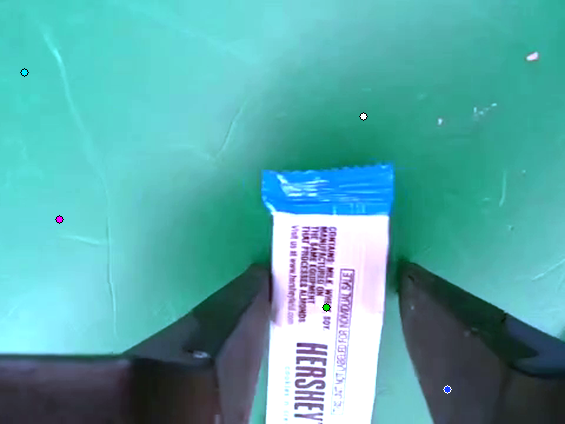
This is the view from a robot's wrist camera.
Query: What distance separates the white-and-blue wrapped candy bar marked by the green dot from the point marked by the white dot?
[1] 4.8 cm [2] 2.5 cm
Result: 1
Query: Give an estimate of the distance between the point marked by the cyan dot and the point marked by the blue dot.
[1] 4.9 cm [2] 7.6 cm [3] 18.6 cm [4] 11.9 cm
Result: 4
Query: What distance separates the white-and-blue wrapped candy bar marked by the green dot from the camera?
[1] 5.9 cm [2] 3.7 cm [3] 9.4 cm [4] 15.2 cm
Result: 3
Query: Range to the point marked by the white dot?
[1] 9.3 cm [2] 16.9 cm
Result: 1
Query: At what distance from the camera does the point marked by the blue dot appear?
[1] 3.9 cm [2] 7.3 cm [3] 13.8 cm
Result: 2
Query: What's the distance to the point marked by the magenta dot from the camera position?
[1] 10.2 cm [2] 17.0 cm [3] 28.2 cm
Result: 1
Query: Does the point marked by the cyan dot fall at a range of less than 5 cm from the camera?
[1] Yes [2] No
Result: 2
